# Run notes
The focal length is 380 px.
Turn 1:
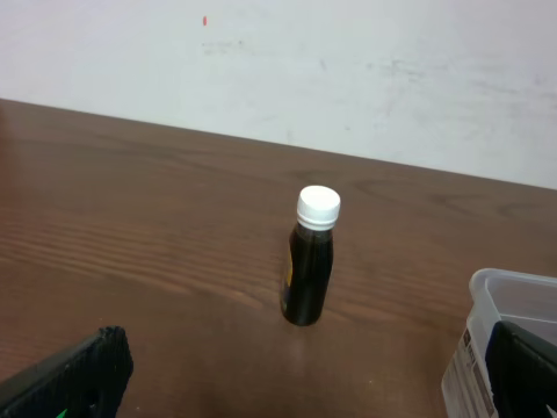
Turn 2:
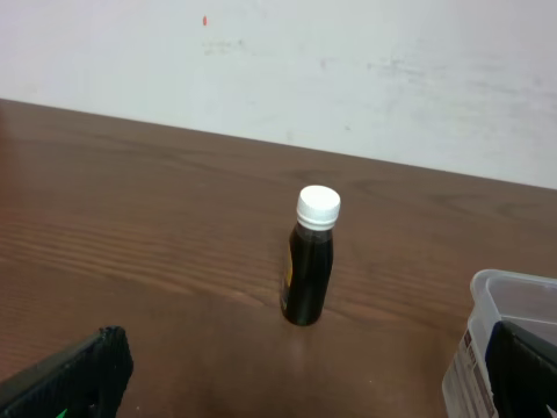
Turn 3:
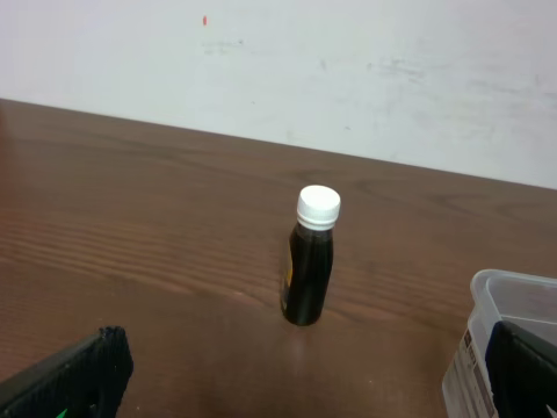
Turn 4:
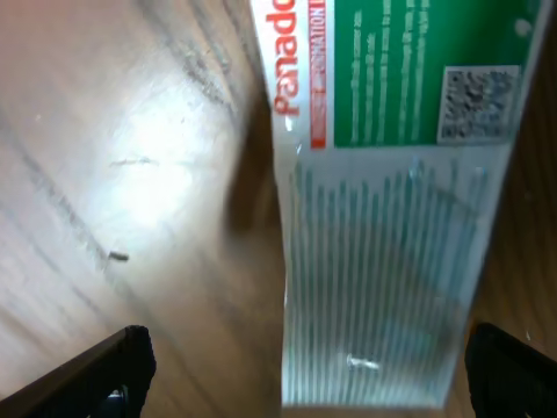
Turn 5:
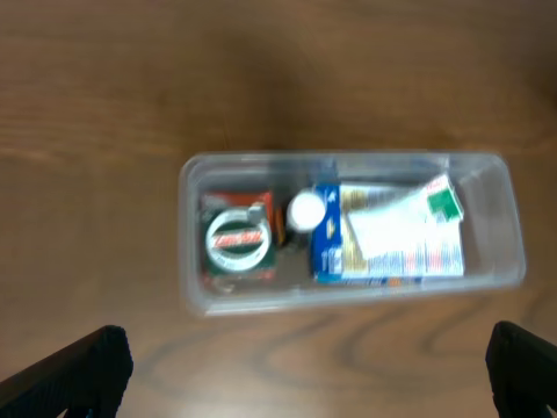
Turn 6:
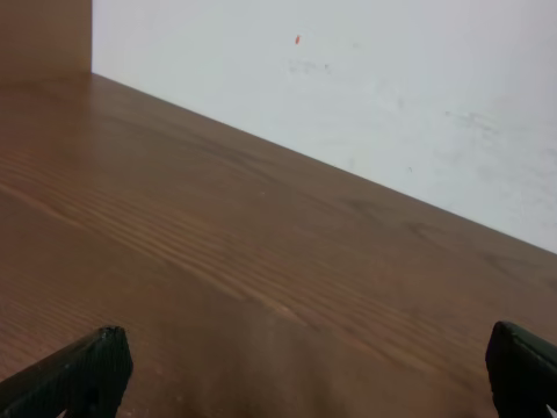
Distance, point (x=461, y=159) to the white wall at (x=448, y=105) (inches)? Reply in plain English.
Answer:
A string stretched from point (x=461, y=159) to the white wall at (x=448, y=105) would measure 3.4 inches.
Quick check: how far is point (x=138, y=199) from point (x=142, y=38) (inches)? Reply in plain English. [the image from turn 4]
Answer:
As the crow flies, point (x=138, y=199) to point (x=142, y=38) is 1.8 inches.
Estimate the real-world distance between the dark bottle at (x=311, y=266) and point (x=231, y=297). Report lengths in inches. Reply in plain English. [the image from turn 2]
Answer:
From the dark bottle at (x=311, y=266) to point (x=231, y=297) it is 3.5 inches.
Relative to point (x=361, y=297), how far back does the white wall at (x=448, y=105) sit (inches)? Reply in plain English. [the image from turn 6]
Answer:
From the viewpoint, the white wall at (x=448, y=105) is farther than point (x=361, y=297) by approximately 6.1 inches.
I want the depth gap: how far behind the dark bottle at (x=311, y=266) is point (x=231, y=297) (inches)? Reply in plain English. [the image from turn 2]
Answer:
The depth gap between the dark bottle at (x=311, y=266) and the farther point (x=231, y=297) is 2.1 inches.
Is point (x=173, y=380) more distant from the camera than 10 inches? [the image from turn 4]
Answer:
no
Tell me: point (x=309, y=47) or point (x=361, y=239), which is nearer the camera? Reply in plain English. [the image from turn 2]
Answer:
Between point (x=361, y=239) and point (x=309, y=47), the nearer to the camera turns out to be point (x=361, y=239).
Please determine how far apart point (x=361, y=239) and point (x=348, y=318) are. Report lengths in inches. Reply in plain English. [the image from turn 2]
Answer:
As the crow flies, point (x=361, y=239) to point (x=348, y=318) is 4.8 inches.
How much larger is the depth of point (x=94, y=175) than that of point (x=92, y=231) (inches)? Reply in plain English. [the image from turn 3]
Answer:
The distance from the camera to point (x=94, y=175) exceeds that to point (x=92, y=231) by 3.7 inches.
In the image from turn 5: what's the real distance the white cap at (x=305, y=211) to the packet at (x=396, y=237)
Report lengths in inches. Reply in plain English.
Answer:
The 3D distance between the white cap at (x=305, y=211) and the packet at (x=396, y=237) comes to 4.4 inches.
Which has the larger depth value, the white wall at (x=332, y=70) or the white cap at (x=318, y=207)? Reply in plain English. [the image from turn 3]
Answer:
Checking the white wall at (x=332, y=70) against the white cap at (x=318, y=207), the farther from the camera turns out to be the white wall.
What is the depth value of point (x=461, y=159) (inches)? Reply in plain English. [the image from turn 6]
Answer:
The scene depth at point (x=461, y=159) is 21.9 inches.
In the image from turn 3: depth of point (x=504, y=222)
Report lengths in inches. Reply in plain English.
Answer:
The distance between the lens and point (x=504, y=222) is 19.0 inches.
